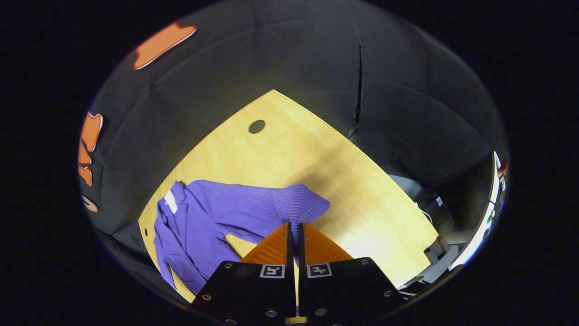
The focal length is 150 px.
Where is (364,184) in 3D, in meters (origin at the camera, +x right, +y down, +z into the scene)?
(0.140, 0.039, 0.249)

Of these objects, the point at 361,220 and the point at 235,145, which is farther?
the point at 235,145

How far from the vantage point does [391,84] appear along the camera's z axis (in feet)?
1.242

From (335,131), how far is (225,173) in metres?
0.303

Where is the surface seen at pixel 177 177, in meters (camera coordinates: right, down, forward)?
(-0.427, 0.046, 0.422)

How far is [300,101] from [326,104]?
5.49 inches

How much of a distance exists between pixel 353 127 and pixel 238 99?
750 millimetres

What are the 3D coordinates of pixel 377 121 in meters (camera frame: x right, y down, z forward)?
(0.471, -0.282, 0.653)

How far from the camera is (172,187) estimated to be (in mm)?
389

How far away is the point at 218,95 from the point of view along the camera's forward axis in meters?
0.333

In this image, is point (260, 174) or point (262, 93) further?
point (262, 93)

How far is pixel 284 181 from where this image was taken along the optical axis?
30.4 cm

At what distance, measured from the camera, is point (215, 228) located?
289mm

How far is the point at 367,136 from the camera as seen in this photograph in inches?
33.46

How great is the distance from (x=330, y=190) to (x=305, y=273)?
0.218 meters

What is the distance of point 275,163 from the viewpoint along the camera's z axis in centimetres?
33.1

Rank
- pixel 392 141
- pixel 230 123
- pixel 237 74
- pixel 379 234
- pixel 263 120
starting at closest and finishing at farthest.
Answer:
pixel 379 234 < pixel 237 74 < pixel 263 120 < pixel 230 123 < pixel 392 141

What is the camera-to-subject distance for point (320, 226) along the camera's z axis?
24.1cm

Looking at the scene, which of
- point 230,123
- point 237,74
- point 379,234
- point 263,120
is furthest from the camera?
point 230,123

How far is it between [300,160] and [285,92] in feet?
1.088

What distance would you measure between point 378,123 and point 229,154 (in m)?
0.751

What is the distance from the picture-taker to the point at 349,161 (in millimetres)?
280
